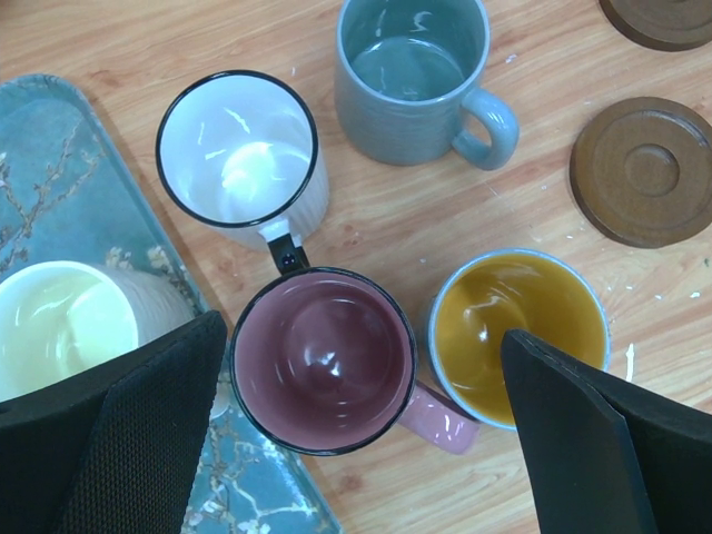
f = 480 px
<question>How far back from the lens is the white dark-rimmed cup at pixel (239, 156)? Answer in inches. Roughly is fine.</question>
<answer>12 inches.</answer>
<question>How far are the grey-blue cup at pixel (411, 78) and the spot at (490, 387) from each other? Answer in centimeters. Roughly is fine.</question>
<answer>23 centimeters.</answer>
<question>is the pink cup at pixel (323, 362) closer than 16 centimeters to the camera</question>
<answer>No.</answer>
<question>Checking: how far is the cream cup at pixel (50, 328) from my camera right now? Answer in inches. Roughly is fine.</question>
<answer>12 inches.</answer>
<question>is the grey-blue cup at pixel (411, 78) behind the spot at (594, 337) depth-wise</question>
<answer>Yes.</answer>
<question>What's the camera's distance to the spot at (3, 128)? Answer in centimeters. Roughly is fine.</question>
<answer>36 centimeters.</answer>
